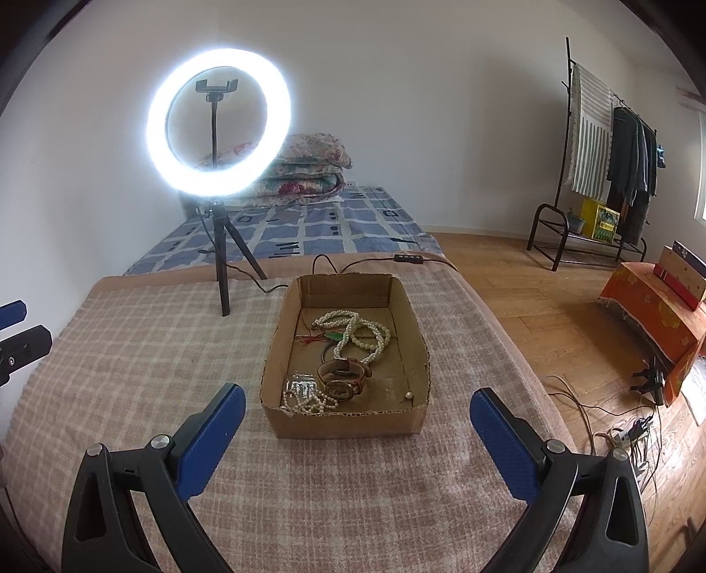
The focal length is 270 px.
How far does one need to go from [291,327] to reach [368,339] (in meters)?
0.115

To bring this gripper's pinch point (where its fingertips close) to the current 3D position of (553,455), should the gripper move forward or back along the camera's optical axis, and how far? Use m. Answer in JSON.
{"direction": "back", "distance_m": 0.074}

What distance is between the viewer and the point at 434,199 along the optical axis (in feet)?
5.404

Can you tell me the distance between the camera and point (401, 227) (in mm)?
904

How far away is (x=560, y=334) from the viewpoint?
2.956ft

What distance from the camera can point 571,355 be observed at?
0.795 metres

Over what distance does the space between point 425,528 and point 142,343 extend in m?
0.498

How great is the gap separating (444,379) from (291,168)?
41.39 inches

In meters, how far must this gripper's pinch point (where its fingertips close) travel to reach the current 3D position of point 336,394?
0.181

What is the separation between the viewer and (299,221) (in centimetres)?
93.6

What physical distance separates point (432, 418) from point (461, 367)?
0.314ft

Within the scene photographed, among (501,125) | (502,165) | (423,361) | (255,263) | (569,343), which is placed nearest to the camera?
(423,361)

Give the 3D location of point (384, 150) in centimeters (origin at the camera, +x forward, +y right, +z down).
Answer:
(144.3, 17.3, -94.1)

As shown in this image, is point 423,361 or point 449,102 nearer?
point 423,361

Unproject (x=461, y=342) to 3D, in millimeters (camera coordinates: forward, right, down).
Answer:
(391, 162, 54)

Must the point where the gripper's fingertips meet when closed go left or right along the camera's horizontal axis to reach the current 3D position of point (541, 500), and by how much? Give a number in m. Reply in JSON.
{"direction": "right", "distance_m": 0.044}

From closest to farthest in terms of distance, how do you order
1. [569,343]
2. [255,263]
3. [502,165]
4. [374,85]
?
[255,263], [569,343], [374,85], [502,165]

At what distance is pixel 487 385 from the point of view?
12.75 inches

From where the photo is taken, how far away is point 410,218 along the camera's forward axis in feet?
3.270

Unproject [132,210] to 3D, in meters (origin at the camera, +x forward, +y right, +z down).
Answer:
(0.657, -0.769, -0.334)

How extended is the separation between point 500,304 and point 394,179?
1.002m

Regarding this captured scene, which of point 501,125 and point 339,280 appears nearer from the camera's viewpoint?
point 339,280

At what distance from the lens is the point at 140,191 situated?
68.4 centimetres

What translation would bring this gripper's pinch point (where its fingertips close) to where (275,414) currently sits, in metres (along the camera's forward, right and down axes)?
(0.104, -0.076, 0.065)

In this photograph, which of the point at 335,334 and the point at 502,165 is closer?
the point at 335,334

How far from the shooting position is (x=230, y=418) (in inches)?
3.60

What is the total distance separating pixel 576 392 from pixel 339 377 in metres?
0.852
